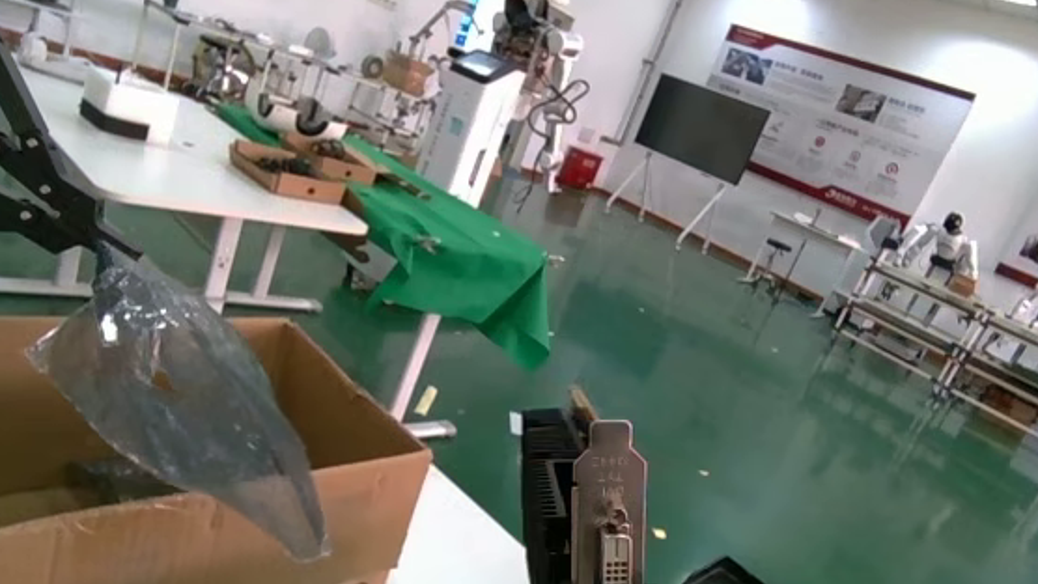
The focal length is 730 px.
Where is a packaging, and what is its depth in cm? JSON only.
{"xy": [406, 73], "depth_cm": 595.5}
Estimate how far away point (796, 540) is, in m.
2.725
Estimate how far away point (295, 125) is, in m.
2.217
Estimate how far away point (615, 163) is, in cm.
767.5
